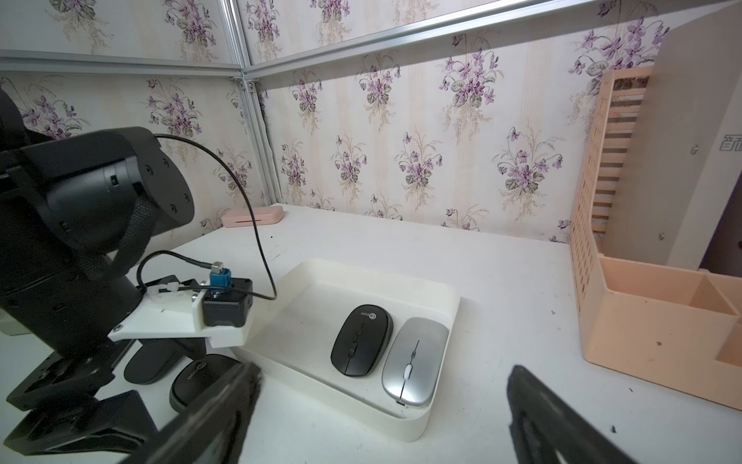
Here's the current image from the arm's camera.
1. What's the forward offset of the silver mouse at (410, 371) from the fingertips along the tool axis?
approx. 121 mm
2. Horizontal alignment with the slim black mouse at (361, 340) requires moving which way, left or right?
left
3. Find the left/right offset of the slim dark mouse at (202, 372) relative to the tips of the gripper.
left 199 mm
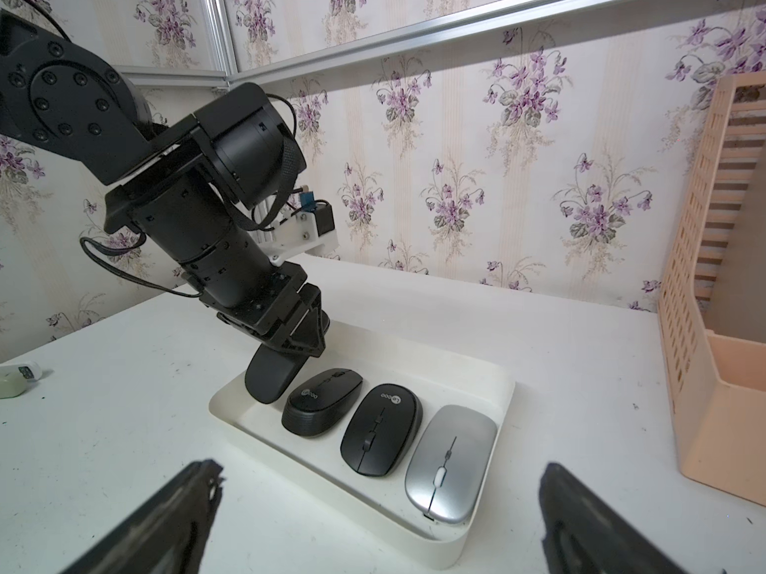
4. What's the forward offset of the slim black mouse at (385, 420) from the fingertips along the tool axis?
approx. 169 mm
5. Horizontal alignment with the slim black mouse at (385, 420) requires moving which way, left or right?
right
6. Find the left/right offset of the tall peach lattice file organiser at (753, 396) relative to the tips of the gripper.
right 252 mm
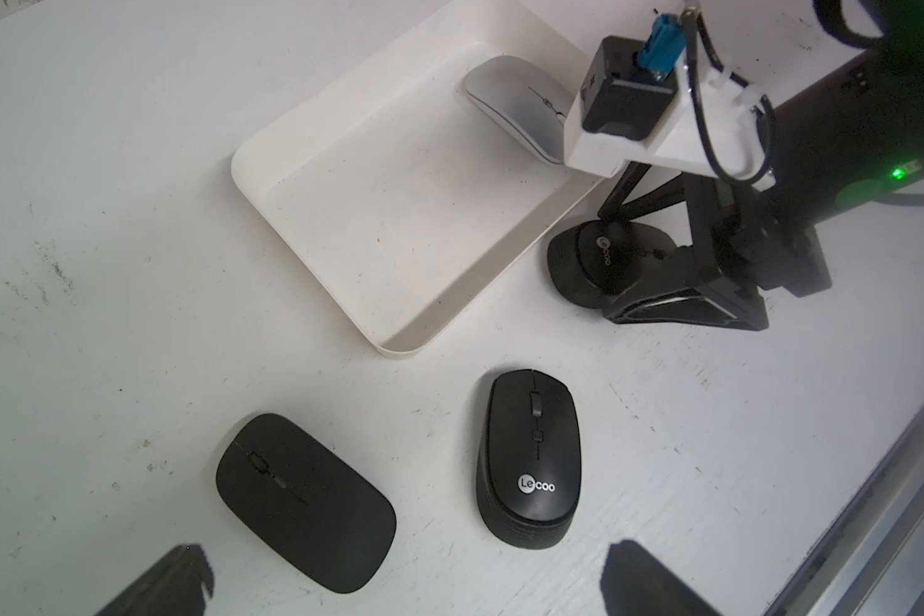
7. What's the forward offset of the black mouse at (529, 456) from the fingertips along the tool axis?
approx. 122 mm
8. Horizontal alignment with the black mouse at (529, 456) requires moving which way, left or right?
right
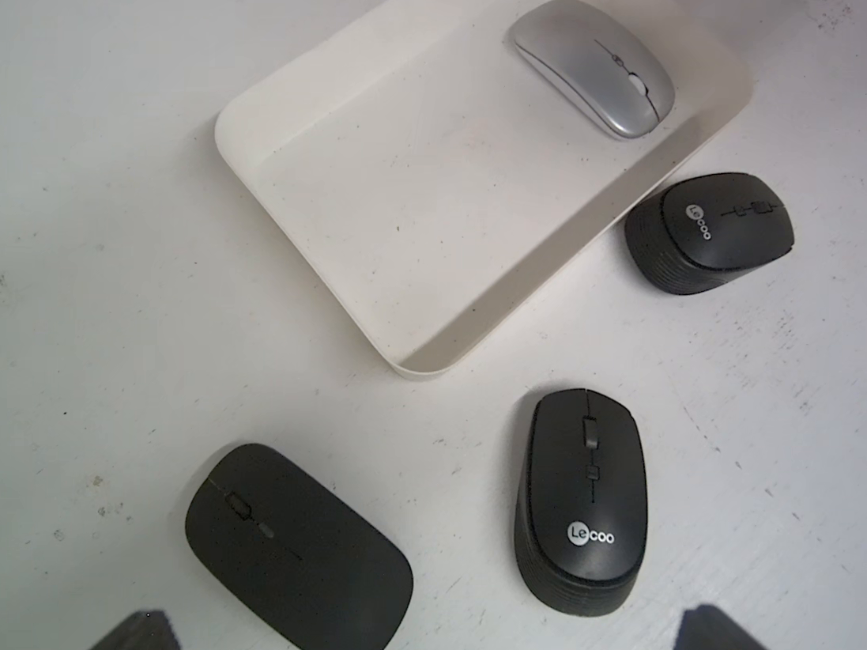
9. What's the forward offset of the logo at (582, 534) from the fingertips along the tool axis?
approx. 111 mm
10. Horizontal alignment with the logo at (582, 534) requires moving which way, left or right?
right
